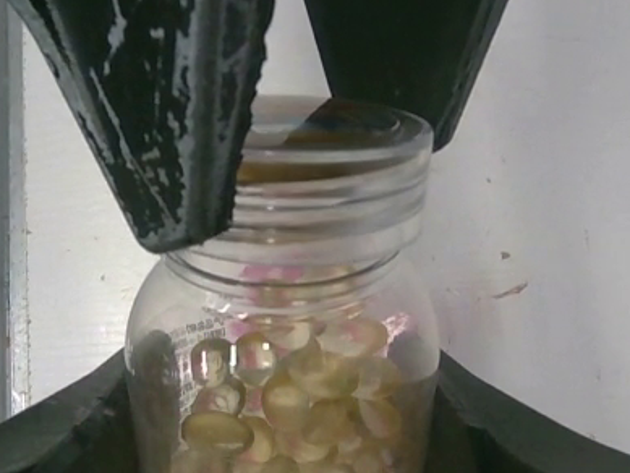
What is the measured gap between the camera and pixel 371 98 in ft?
0.329

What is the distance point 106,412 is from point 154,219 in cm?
3.8

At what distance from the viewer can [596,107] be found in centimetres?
29.5

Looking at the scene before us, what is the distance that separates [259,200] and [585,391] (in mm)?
245

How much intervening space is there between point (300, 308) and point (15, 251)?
0.276 metres

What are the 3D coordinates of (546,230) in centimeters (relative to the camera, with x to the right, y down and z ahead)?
(10.4, -0.2, 28.8)

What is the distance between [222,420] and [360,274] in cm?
2.8

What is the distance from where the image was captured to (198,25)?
5.4 centimetres

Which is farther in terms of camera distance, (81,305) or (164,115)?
(81,305)

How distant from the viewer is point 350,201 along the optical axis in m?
0.078

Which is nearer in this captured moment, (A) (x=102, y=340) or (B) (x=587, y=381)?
(B) (x=587, y=381)

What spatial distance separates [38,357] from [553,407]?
0.793ft

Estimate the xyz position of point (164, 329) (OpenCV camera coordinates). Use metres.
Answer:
(-0.021, 0.013, 0.088)

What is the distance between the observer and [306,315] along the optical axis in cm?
8.4

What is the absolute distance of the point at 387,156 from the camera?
0.081 m

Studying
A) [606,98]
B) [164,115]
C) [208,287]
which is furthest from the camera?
[606,98]

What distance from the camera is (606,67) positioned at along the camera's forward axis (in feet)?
0.978

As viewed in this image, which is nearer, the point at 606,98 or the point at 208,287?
the point at 208,287

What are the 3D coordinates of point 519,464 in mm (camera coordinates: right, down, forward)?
(23, 26, 71)

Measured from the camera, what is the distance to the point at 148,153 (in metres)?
0.066

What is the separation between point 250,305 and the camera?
0.084 metres

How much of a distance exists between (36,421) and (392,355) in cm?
5.2

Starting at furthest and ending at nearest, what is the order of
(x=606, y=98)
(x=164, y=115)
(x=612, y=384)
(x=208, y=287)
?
(x=606, y=98), (x=612, y=384), (x=208, y=287), (x=164, y=115)
